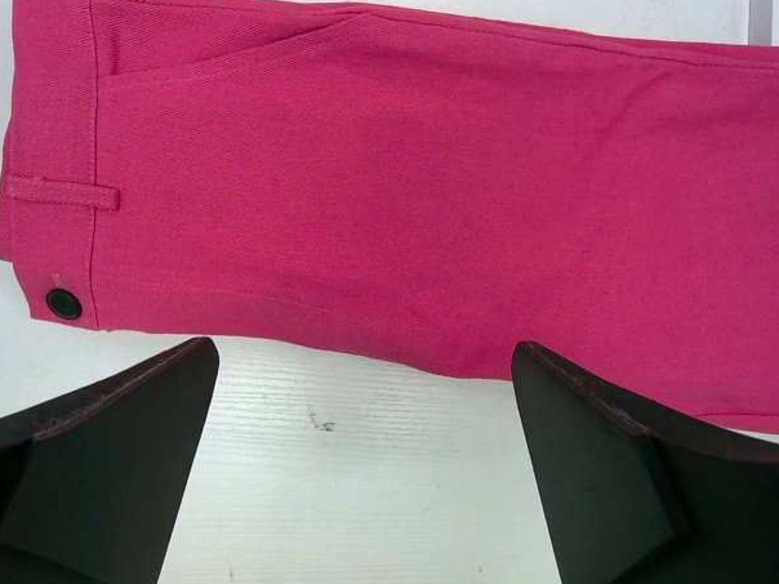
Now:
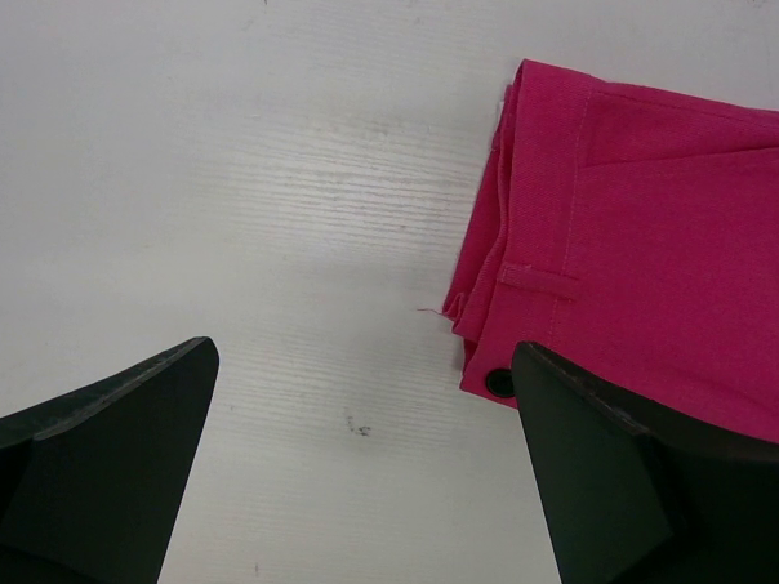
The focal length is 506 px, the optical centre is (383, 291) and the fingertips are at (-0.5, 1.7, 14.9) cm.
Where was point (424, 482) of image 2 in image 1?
[392, 472]
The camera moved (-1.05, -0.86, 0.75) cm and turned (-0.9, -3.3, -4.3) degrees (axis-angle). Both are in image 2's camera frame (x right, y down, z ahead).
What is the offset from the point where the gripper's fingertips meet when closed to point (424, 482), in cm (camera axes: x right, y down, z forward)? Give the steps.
In image 1: (392, 472)
Lens distortion: small
Without the rotation = (392, 472) rotated by (0.9, 3.3, 4.3) degrees = (408, 465)
Parallax in y = 465 - 482 = -17 px
Pixels from centre = 465 - 291 = 174 px
Depth = (focal length · move down - pixels from centre · move ahead) / parallax = (506 · (-0.86) - 174 · 0.75) / (-17) = (-435.16 - 130.5) / (-17) = -565.66 / (-17) = 33.3 cm
Right of the camera = (x - centre x) · depth / focal length = (424 - 383) · 33.3 / 506 = 2.7 cm
Down from the camera = (y - centre y) · depth / focal length = (482 - 291) · 33.3 / 506 = 12.6 cm
From the fingertips = (right, down, depth) - fingertips = (2.7, 12.6, 33.3) - (-0.5, 1.7, 14.9) = (3.2, 10.9, 18.4) cm
Between the fingers? no
